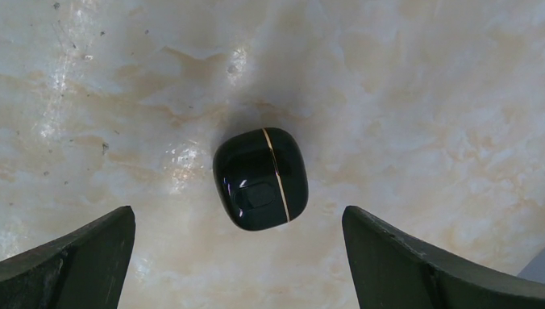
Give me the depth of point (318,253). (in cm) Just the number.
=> 22.6
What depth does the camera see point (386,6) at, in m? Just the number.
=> 0.169
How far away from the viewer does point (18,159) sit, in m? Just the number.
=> 0.157
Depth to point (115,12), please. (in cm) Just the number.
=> 14.2
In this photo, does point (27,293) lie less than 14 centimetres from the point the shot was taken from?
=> Yes.
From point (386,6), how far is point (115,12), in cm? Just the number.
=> 12.2
